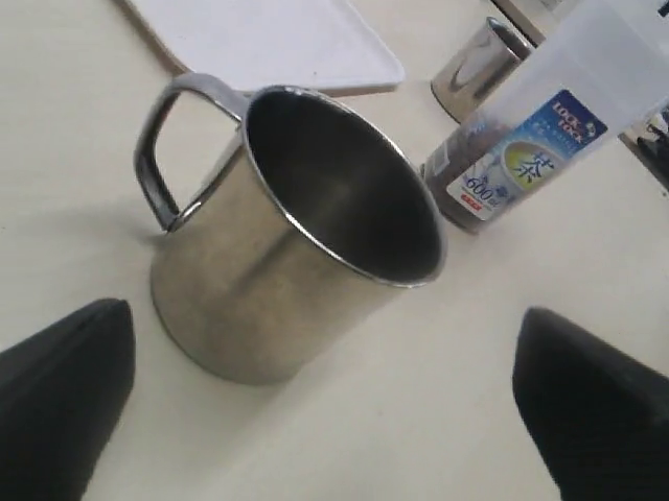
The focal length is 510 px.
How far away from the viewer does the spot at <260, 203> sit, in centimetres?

13.8

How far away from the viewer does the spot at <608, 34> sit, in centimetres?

27.6

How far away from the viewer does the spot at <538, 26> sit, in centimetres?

117.1

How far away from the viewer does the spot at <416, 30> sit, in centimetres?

60.2

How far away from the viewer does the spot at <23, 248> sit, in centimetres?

17.5

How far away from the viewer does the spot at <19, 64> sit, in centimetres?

22.2

